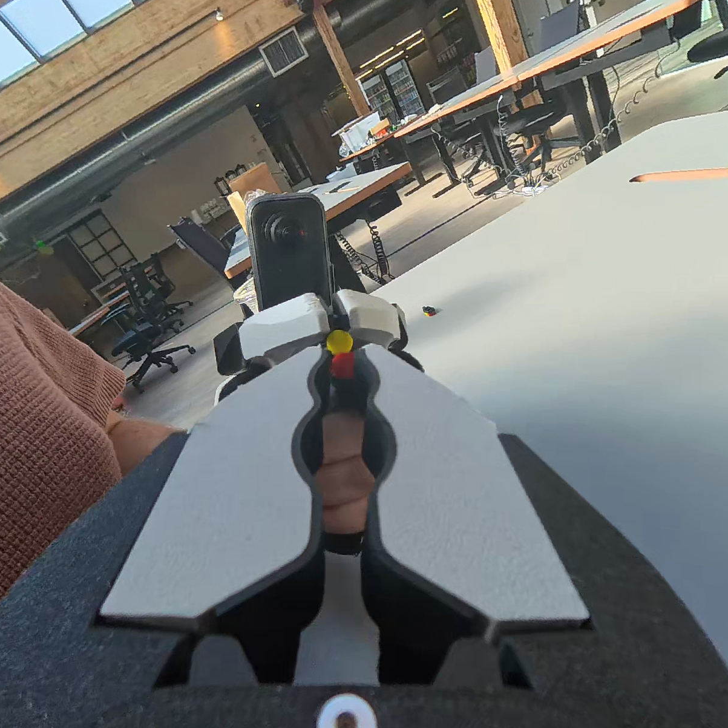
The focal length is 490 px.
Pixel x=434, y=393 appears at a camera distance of 0.11 metres.
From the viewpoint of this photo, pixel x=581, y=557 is 0.07 metres away.
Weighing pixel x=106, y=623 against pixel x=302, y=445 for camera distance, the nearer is pixel x=106, y=623.
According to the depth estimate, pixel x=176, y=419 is 3.09 metres from the camera.
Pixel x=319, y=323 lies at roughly 0.14 metres from the camera.
